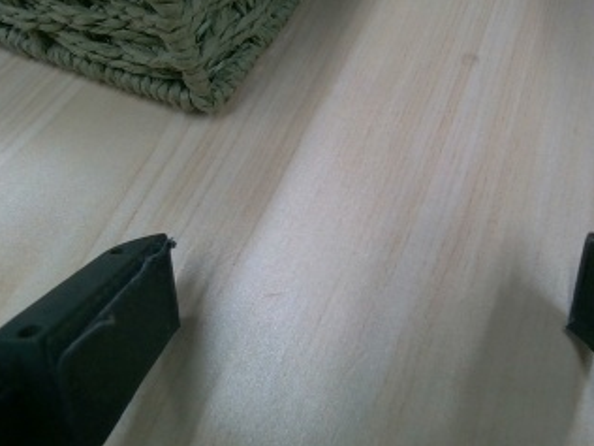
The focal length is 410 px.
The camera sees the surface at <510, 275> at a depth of 97 millimetres.
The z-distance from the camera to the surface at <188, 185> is 116 millimetres.
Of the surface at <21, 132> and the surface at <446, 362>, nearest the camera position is the surface at <446, 362>.
